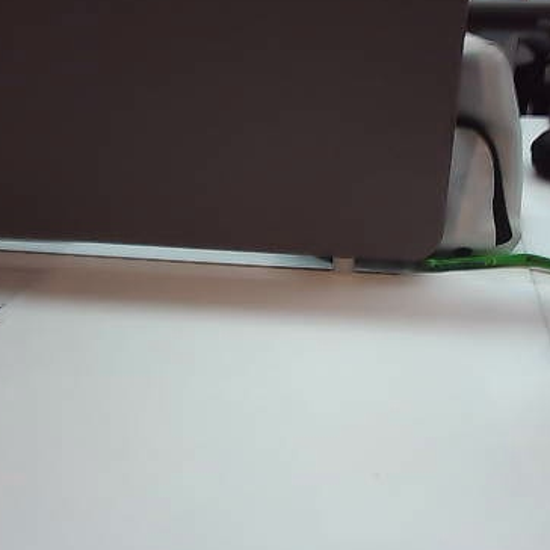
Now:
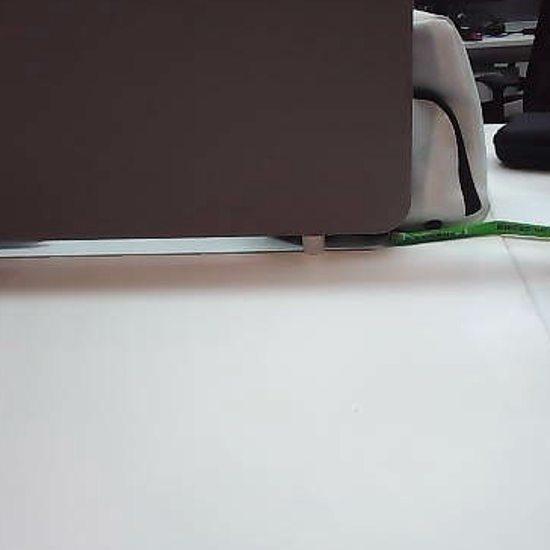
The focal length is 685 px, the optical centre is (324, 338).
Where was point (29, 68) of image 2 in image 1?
[76, 79]
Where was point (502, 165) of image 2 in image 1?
[538, 175]
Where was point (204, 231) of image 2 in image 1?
[238, 246]
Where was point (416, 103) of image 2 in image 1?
[457, 132]
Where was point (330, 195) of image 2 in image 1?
[363, 222]
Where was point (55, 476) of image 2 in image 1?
[93, 524]
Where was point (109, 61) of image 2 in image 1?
[155, 78]
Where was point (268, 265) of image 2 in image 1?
[297, 284]
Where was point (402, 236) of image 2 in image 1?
[431, 263]
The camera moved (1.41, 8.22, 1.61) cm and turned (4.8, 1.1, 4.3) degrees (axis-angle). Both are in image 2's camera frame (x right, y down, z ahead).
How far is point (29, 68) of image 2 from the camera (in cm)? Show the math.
Same point in image 1: (76, 79)
Lens distortion: small
Corrected for the turn = (76, 79) rotated by (-4.8, -1.1, -4.3) degrees = (52, 160)
Shift in y = 160 - 68 = 92 px
Pixels from centre = 160 - 338 = -178 px
Depth = (focal length * move down - pixels from centre * move ahead) / shift = (685 * 8.22 - (-178) * 1.61) / 92 = (5630.7 - (-286.58)) / 92 = 5917.28 / 92 = 64.3 cm
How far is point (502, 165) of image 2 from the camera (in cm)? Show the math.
Same point in image 1: (538, 175)
Lens distortion: small
Corrected for the turn = (538, 175) rotated by (-4.8, -1.1, -4.3) degrees = (510, 221)
Shift in y = 221 - 165 = 56 px
Pixels from centre = 221 - 338 = -117 px
Depth = (focal length * move down - pixels from centre * move ahead) / shift = (685 * 8.22 - (-117) * 1.61) / 56 = (5630.7 - (-188.37)) / 56 = 5819.07 / 56 = 103.9 cm
